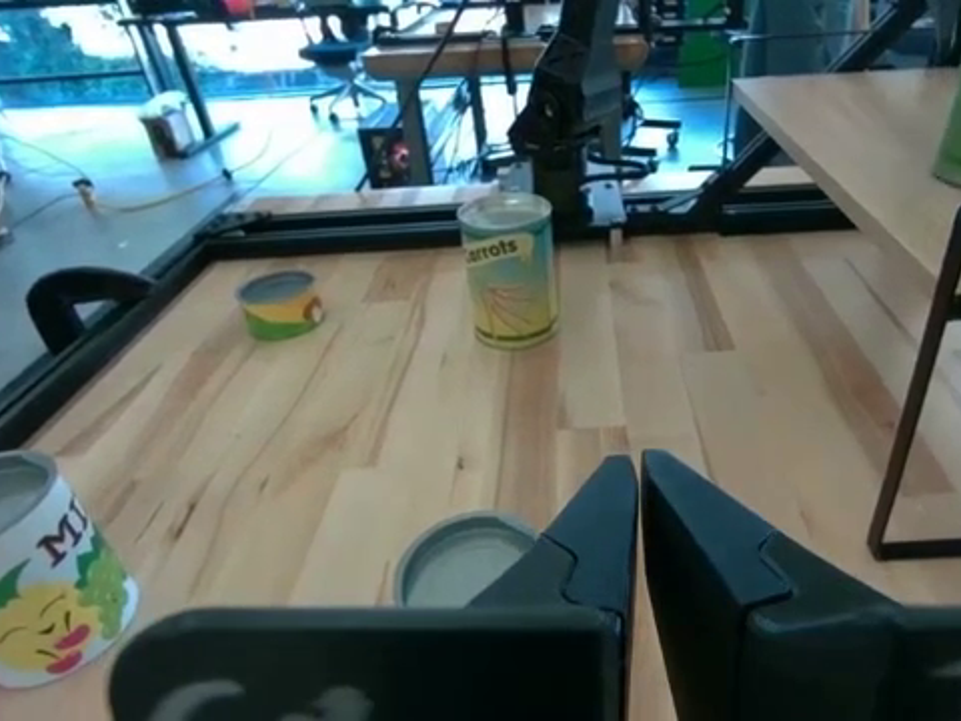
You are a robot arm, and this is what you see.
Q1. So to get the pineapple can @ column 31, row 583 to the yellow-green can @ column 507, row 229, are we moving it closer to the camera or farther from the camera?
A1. farther

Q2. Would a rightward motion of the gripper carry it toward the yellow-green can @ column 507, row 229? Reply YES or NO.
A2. NO

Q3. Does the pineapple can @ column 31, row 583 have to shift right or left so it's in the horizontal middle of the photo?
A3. right

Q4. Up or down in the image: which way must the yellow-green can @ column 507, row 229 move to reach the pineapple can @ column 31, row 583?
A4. down

